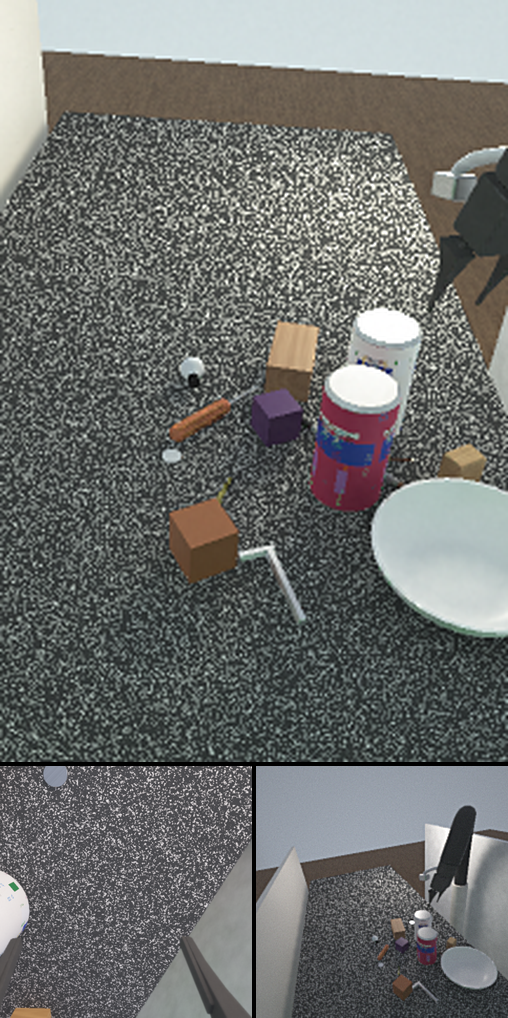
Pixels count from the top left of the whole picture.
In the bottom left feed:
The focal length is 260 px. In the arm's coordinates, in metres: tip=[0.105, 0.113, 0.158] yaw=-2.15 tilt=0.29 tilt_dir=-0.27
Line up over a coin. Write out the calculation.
Coin: pixel (55, 773)
Going straight down, the gripper lands at: (111, 881)
Error right in the image ≈ -0.041 m
Error up in the image ≈ 0.082 m
Image right, in the arm's axes = (cos(yaw), sin(yaw)) = (cos(-2.15), sin(-2.15)) = (-0.547, -0.837)
Image up, in the arm's axes = (-sin(yaw), cos(yaw)) = (0.837, -0.547)
Move = error right * image right + error up * image up = -0.041 * (-0.547, -0.837) + 0.082 * (0.837, -0.547) = (0.091, -0.011) m
Goal = tip + move = (0.105, 0.113) + (0.091, -0.011) = (0.196, 0.102) m
Length of the move = sqrt(0.091^2 + (-0.011)^2) = 0.092 m
Lined up before the move (within 0.02 m)? 0.092 >= 0.02, so no
